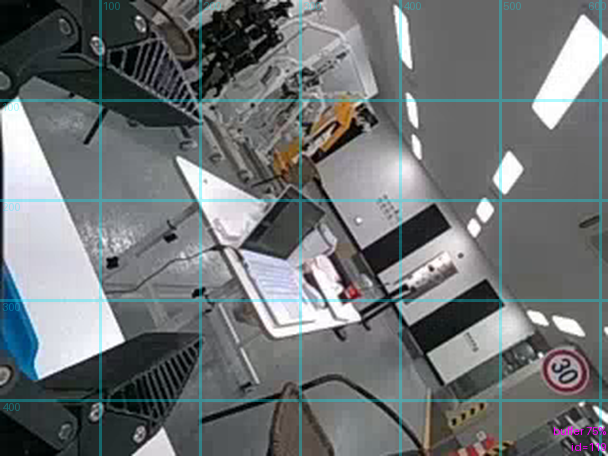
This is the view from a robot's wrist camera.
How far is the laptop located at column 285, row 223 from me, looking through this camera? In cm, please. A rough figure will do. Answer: 129 centimeters
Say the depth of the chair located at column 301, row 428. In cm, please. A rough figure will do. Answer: 152 centimeters
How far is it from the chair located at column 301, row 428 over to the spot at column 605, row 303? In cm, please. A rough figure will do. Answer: 465 centimeters
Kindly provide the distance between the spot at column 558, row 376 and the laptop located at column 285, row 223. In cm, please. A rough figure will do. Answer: 408 centimeters
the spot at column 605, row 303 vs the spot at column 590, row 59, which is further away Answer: the spot at column 605, row 303
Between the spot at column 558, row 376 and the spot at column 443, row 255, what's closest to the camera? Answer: the spot at column 558, row 376
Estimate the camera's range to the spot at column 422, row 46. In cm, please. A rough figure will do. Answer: 518 centimeters
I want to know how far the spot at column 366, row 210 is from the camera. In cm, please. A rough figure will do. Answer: 892 centimeters
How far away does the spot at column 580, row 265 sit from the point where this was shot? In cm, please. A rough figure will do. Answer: 452 centimeters
